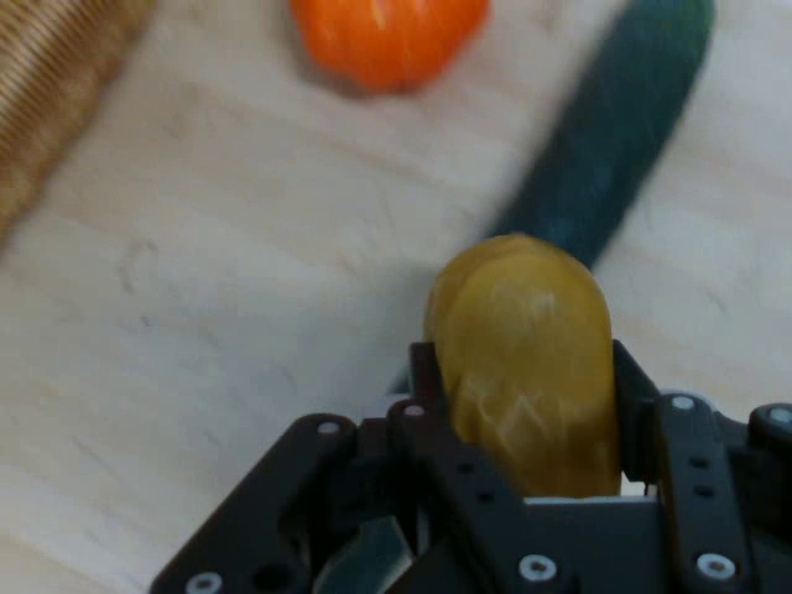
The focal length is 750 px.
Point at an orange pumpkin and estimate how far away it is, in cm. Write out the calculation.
Location: (384, 43)
Edges: (306, 45), (464, 45)
Apparent size = 464 - 306 = 158 px
Physical size ~ 6.0 cm
Depth = focal length * physical size / apparent size = 750 * 6.0 / 158 = 28.5 cm
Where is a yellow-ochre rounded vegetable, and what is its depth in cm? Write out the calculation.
Location: (517, 318)
Edges: (442, 373), (611, 361)
Apparent size = sqrt((611 - 442)**2 + (373 - 361)**2) = 169 px
Physical size ~ 3.8 cm
Depth = focal length * physical size / apparent size = 750 * 3.8 / 169 = 16.9 cm
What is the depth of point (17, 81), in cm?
25.7
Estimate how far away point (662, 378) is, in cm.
27.1
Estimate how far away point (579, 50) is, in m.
0.298
